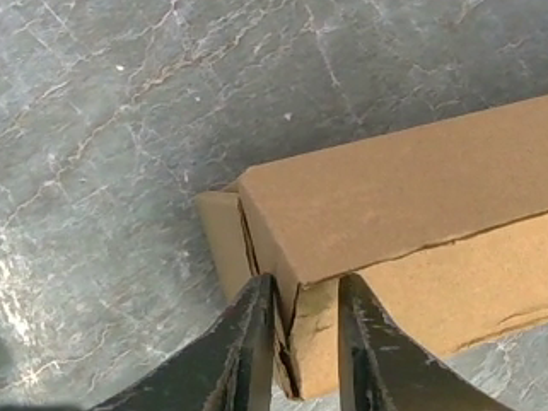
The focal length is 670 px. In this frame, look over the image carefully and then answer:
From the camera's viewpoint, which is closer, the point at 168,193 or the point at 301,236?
the point at 301,236

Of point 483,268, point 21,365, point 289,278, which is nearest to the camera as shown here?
point 289,278

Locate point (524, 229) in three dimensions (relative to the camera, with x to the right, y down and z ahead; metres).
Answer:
(0.064, 0.006, 0.166)

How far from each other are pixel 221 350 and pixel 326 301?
1.97 inches

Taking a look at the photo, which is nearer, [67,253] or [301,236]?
[301,236]

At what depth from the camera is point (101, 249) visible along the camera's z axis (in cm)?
24.2

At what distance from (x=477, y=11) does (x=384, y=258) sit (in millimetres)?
167

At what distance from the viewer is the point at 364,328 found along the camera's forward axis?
112mm

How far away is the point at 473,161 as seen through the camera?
0.523 feet

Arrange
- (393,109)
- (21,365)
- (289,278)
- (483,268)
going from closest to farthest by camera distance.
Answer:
(289,278) → (483,268) → (21,365) → (393,109)

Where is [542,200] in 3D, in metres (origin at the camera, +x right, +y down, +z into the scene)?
(0.061, -0.001, 0.148)

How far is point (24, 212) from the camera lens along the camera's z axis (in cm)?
23.7

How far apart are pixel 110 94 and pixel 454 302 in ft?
0.470

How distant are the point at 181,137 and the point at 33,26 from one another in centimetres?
6.3

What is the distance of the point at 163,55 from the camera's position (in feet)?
0.801

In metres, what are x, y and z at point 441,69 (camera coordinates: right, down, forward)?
(0.067, -0.055, 0.265)

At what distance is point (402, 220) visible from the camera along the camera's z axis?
0.146m

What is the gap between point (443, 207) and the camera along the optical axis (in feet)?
0.488

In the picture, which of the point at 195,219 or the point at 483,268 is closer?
the point at 483,268

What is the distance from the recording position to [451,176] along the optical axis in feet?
0.511

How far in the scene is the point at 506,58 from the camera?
0.886ft

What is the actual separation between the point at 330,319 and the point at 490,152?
0.187 feet

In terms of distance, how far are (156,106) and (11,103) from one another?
0.049 metres
